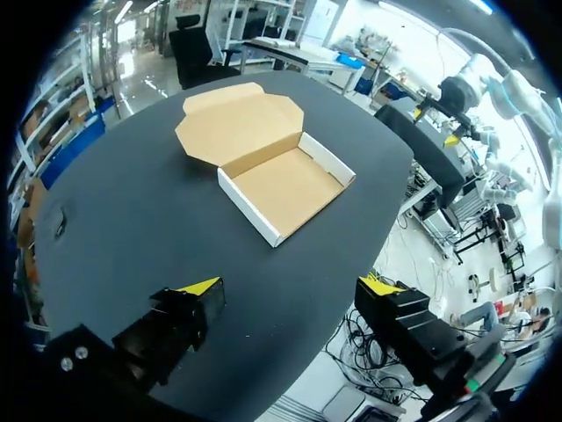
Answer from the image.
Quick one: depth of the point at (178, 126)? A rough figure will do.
Around 24 cm.
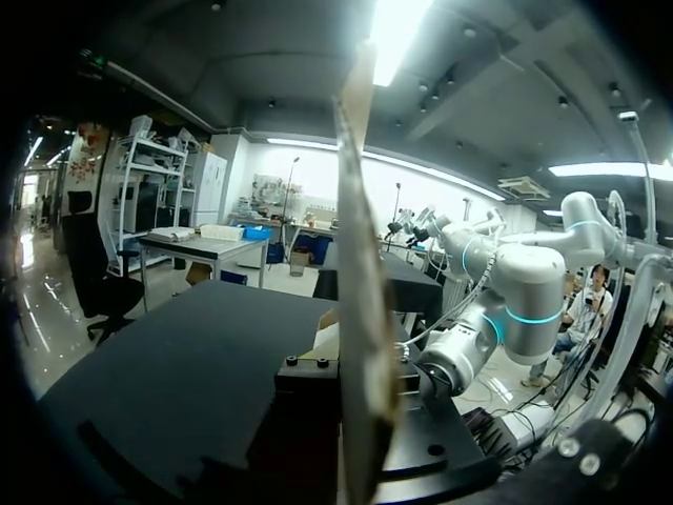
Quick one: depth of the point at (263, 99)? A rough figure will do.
Around 324 cm.
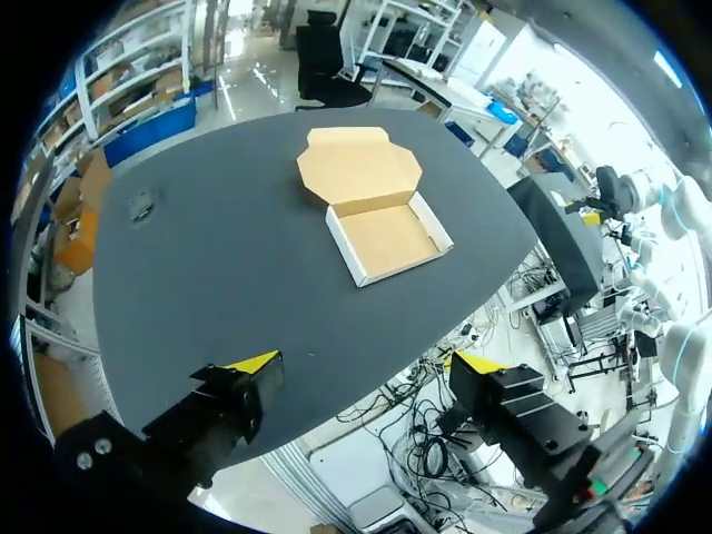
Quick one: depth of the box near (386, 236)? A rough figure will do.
Around 44 cm.
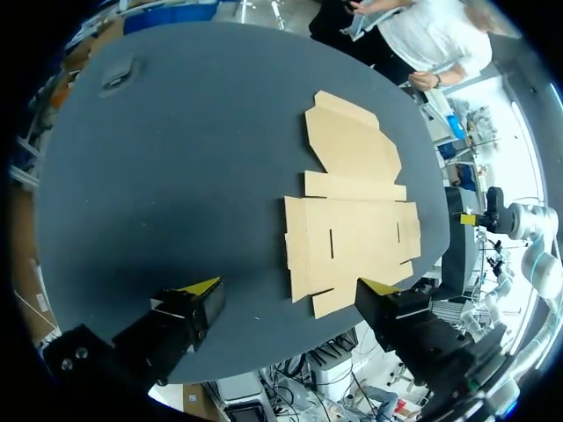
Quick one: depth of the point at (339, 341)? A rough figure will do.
Around 104 cm.
